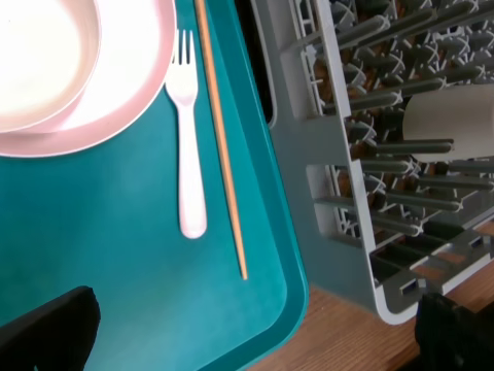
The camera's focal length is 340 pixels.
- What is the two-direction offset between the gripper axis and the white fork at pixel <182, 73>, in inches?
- In the tool frame, pointing the fingers straight at the white fork at pixel <182, 73> calls for a shift of 2.3in to the left and 1.5in up.
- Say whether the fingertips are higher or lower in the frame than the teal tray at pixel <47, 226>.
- The fingertips are lower in the frame.
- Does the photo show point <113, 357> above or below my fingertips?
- Point <113, 357> appears below the fingertips in the photo.
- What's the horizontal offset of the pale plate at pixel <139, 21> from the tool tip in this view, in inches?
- Roughly 3.4in to the left for the pale plate at pixel <139, 21>.
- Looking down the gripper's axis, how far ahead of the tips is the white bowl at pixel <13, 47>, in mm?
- 158mm forward.
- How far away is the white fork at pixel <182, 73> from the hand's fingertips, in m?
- It measures 0.209m.
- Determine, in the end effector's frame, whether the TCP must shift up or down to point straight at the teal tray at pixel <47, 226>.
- To aim directly at the teal tray at pixel <47, 226>, the end effector must shift, in its own frame, down.
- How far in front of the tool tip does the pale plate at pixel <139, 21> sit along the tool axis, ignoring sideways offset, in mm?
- Roughly 198mm ahead of the tips.
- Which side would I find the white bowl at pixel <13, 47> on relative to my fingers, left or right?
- The answer is left.
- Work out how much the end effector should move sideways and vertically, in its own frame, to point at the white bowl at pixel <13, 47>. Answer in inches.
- To line the gripper up with the white bowl at pixel <13, 47> in its own frame, it should move 6.1in to the left and 2.3in up.
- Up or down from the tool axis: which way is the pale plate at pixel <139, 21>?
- To aim directly at the pale plate at pixel <139, 21>, the end effector must shift, in its own frame, up.
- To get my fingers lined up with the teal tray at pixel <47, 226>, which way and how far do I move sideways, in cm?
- Probably 14.6cm to the left.
